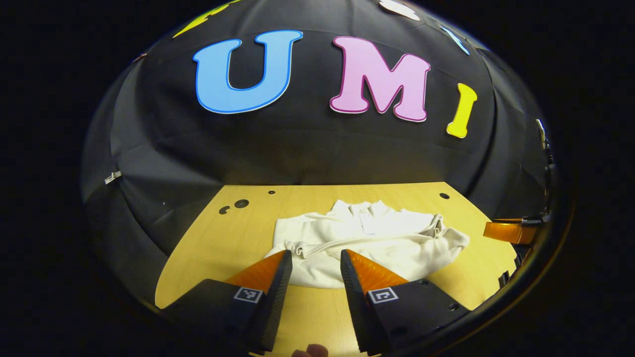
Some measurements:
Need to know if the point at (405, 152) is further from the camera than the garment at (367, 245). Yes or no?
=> yes
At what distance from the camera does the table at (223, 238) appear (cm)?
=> roughly 34.9 cm
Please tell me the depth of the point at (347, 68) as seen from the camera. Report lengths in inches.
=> roughly 12.6 in
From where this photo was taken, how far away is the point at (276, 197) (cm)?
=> roughly 54.1 cm
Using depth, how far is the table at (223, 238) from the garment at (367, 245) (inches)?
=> roughly 14.5 in
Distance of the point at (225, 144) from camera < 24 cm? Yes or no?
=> no
